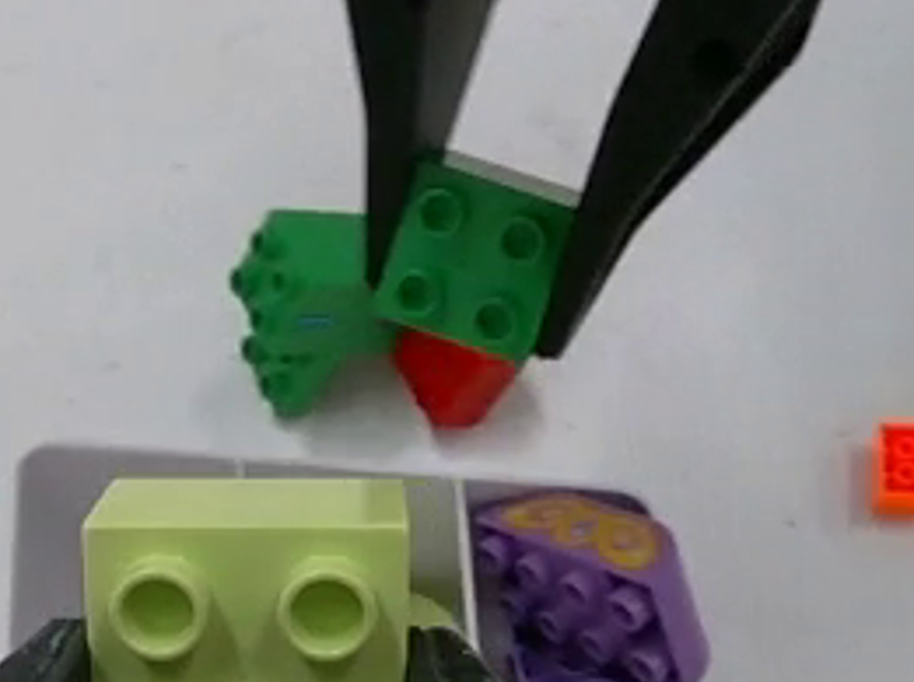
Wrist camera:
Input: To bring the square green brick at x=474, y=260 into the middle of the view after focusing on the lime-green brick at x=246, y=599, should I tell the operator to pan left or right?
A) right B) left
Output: A
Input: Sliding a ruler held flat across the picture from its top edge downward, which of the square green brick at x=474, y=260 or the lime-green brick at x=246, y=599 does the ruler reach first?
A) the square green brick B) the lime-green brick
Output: A
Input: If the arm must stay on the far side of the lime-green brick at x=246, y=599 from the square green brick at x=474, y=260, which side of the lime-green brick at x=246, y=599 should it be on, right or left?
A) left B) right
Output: A
